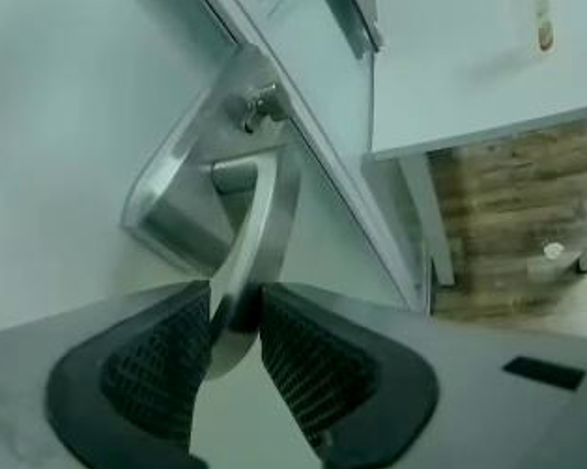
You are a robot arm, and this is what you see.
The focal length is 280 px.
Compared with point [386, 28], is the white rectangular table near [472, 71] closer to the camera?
Yes.

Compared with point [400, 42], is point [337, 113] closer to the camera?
Yes.

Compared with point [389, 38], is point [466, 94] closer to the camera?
Yes.

